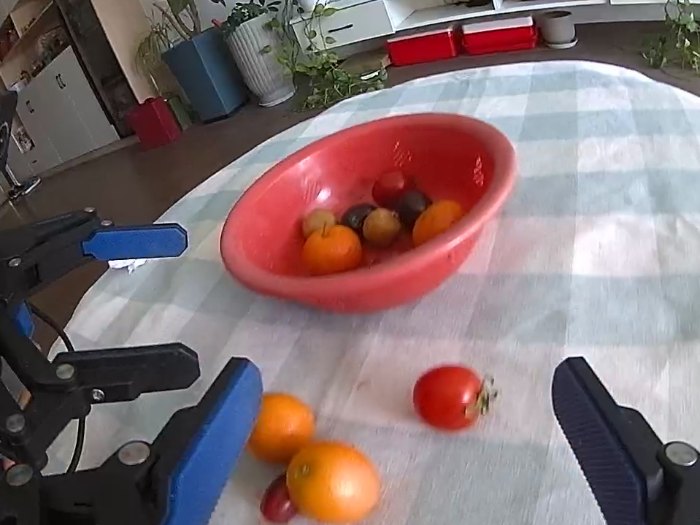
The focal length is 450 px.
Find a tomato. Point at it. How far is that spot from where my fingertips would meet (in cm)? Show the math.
Where the fingertips would meet: pixel (409, 367), depth ~ 12.9 cm
Tomato: pixel (447, 396), depth ~ 18.6 cm
Ahead = object depth - fingertip depth = 18.6 - 12.9 = 5.7 cm
Right of the fingertips ~ 1.7 cm
Down from the fingertips ~ 3.0 cm
Total distance = sqrt(ahead**2 + right**2 + down**2) = sqrt(5.7**2 + 1.7**2 + 3.0**2) = 6.7 cm
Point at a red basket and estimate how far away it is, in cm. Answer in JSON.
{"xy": [479, 161], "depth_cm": 29.9}
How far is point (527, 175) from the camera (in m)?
0.336
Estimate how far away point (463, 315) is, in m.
0.248
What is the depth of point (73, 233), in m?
0.191
